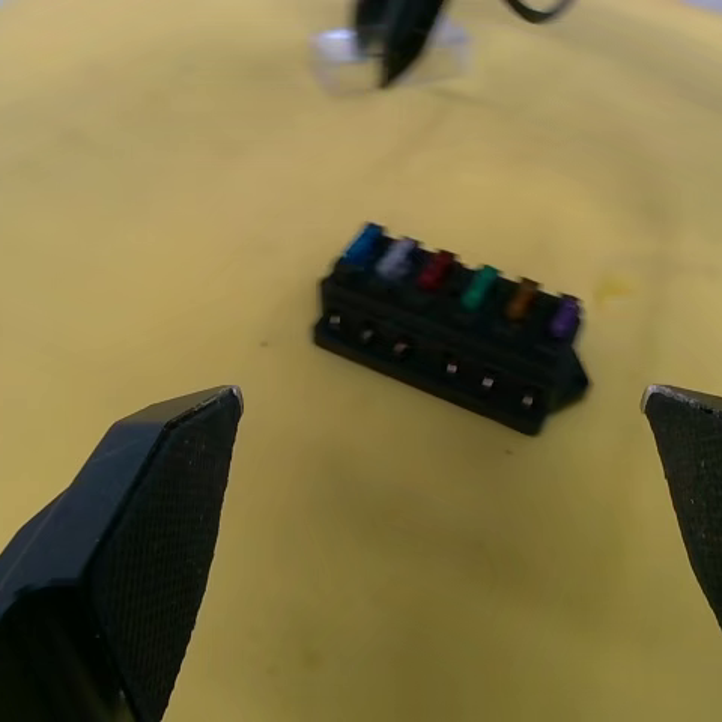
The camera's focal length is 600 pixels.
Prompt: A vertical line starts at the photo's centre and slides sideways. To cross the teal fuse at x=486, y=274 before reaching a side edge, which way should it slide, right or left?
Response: right

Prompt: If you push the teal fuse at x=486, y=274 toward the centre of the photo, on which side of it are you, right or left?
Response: right

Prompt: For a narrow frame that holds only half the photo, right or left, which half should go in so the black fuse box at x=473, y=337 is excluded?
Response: left

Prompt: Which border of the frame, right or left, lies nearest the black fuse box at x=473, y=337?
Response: right

